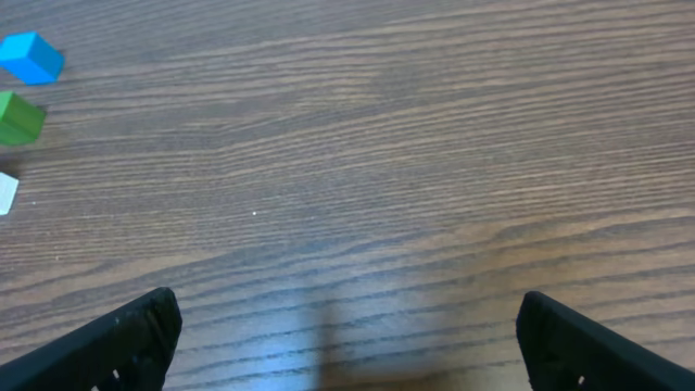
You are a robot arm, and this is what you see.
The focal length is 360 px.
Prompt: How far back from the lens is the spot at pixel <449, 244>? (in metres) Number only.
Response: 0.191

Prompt: Seen from the camera, which is farther off, the spot at pixel <185, 308> or the spot at pixel <293, 141>?
Response: spot at pixel <293, 141>

Prompt: I want the one farther from the camera, the spot at pixel <595, 229> or the spot at pixel <282, 84>.
Response: spot at pixel <282, 84>

Prompt: What's the depth of the spot at pixel <243, 164> in this frame? (in metres) Number only.
Response: 0.229

Prompt: what depth is the spot at pixel <416, 270> at
(in metres) Number only.
Response: 0.188

